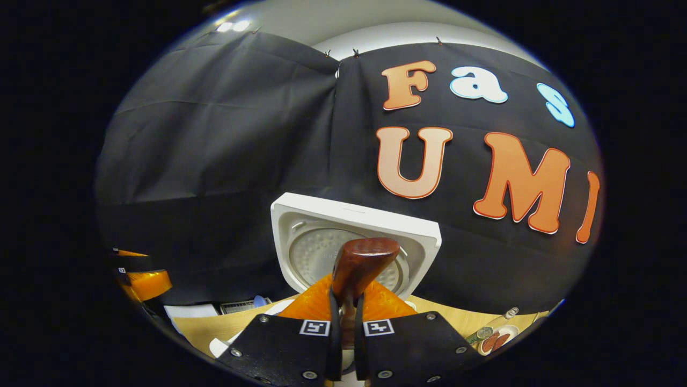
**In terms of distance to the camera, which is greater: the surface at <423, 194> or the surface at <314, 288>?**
The surface at <423, 194>.

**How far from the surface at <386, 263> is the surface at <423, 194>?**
Approximately 579 millimetres.

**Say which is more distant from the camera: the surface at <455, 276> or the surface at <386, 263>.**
The surface at <455, 276>.

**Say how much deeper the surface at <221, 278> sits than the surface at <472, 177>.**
Approximately 80 millimetres.

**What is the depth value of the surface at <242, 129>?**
Approximately 528 millimetres.

